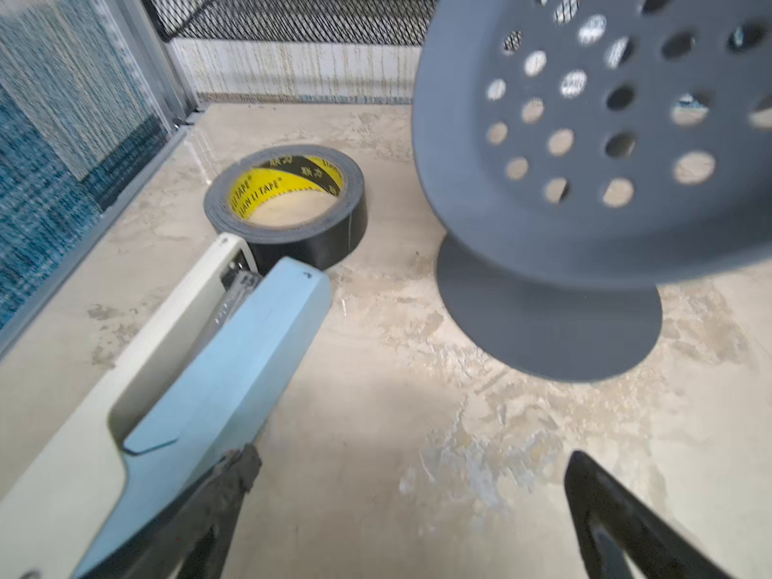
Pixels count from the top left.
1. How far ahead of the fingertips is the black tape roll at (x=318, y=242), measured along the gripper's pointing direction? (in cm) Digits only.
12.7
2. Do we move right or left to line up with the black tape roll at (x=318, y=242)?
left
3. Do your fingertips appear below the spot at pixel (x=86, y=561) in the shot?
no
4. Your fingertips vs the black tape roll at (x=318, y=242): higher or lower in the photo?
lower
